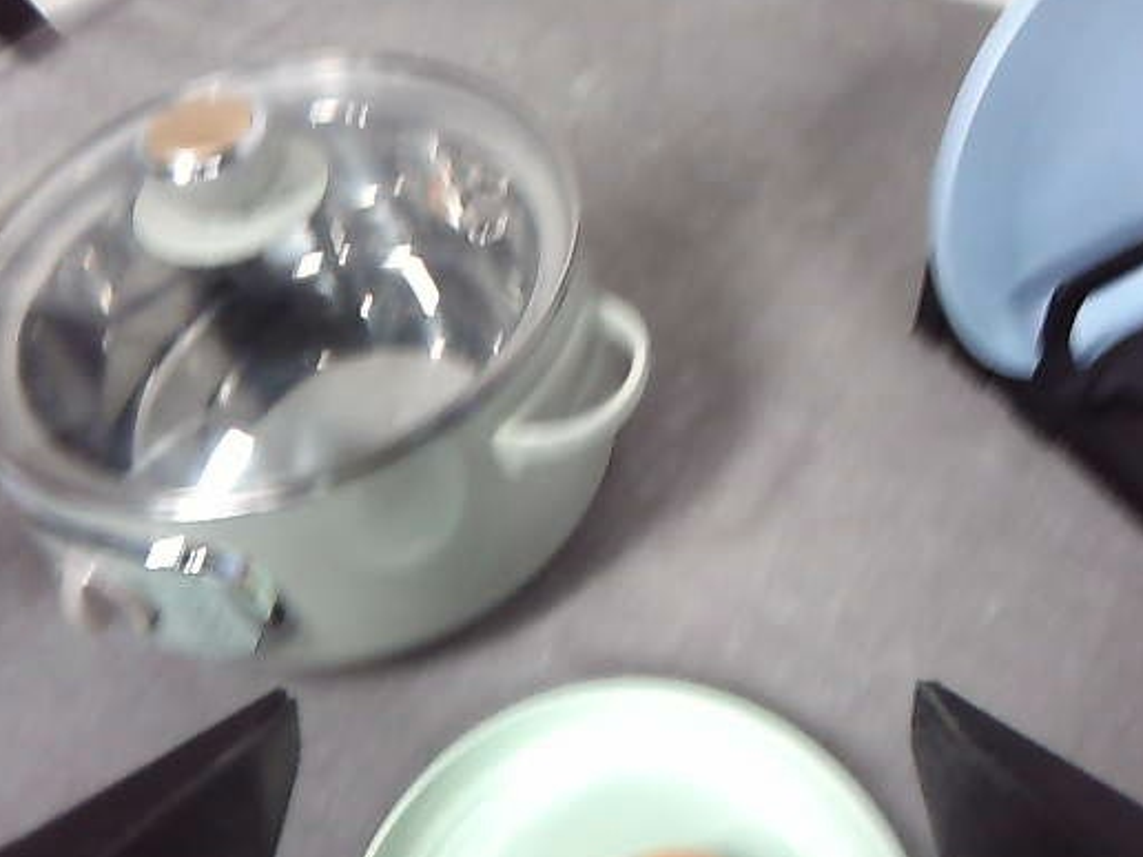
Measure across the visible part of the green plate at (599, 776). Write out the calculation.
Actual size ≈ 18.4 cm
Edge pixels: (371, 847), (898, 847)
Size in the image = 898 - 371 = 527 px
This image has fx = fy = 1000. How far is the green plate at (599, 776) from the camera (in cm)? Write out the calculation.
Distance from the camera = focal length × actual size / size in the image = 1000 × 18.4 / 527 = 34.9 cm
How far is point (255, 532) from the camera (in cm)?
32.8
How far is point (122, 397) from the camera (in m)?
0.46
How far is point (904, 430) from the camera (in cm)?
47.3
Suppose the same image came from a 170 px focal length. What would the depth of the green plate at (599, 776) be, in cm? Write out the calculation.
Distance from the camera = focal length × actual size / size in the image = 170 × 18.4 / 527 = 5.9 cm
